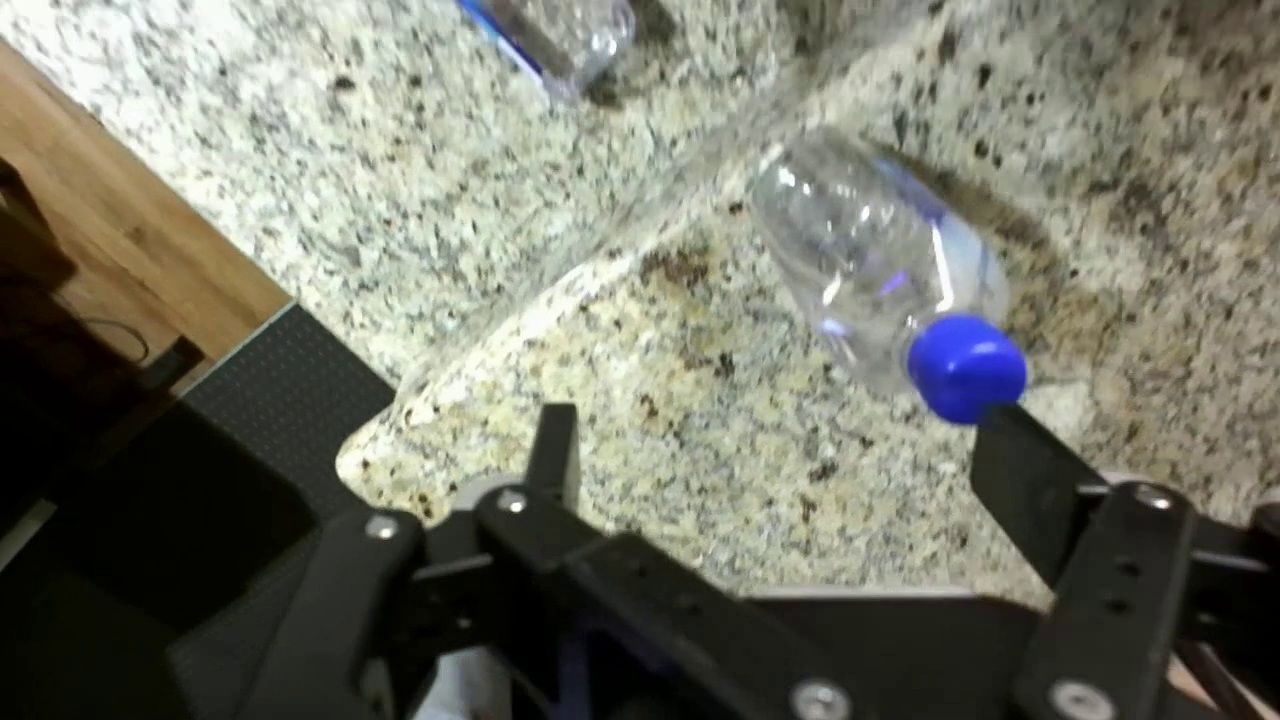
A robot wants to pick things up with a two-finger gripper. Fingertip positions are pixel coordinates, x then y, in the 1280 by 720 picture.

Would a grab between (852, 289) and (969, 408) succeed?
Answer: Yes

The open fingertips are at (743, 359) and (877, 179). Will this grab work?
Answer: No

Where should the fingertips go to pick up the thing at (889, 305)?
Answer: [[827, 357], [1044, 297]]

